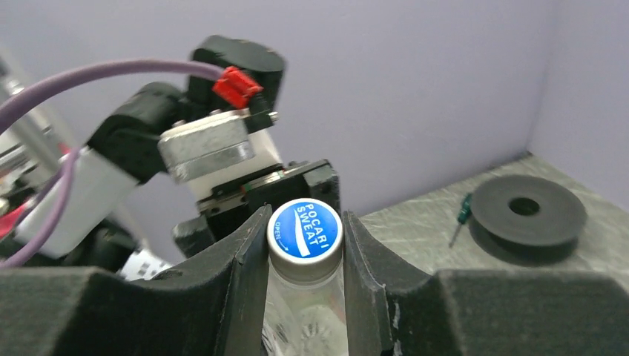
- What's the range from the camera to the spot at [246, 69]? In centimetres, please.
= 22.4
- does the spot at [575, 258] sit further than 130 cm away from the lens
= No
- Which is closer: the spot at [495, 46], the spot at [125, 137]?
= spot at [125, 137]
